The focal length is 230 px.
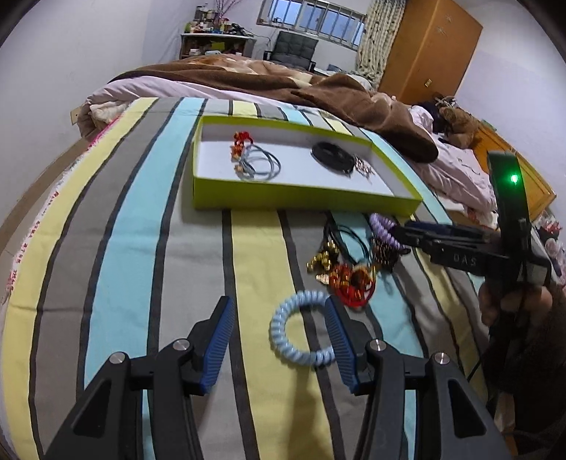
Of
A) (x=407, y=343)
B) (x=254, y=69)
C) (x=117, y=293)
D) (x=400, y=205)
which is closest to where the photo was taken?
(x=117, y=293)

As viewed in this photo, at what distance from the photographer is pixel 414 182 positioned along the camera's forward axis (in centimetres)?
36.6

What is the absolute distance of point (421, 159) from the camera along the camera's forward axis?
0.63 m

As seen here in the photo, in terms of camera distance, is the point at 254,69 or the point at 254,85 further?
the point at 254,69

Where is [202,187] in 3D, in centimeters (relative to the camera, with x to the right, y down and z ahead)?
(-6.4, -3.5, 17.1)

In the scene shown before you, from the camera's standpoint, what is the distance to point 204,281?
5.77 inches

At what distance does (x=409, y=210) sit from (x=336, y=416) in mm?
257

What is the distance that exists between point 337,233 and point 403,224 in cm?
11.5

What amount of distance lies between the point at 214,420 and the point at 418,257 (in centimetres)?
25.2

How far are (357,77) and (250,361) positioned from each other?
2.68 metres

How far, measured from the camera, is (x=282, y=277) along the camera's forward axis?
167 mm

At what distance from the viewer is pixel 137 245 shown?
0.483ft

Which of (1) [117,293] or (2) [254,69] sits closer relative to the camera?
(1) [117,293]

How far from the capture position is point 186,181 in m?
0.21

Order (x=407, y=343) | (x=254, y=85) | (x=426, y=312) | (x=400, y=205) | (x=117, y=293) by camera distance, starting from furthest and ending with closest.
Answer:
(x=254, y=85) → (x=400, y=205) → (x=426, y=312) → (x=407, y=343) → (x=117, y=293)

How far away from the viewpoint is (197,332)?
0.262 ft

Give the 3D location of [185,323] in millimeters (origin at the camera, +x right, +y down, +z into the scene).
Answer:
(-61, 57, 123)

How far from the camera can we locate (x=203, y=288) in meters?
0.14

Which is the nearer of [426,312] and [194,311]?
[194,311]

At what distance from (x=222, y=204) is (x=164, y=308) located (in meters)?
0.10

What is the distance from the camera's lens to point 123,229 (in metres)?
0.15

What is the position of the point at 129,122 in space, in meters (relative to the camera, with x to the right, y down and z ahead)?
(-0.244, -0.177, 0.272)
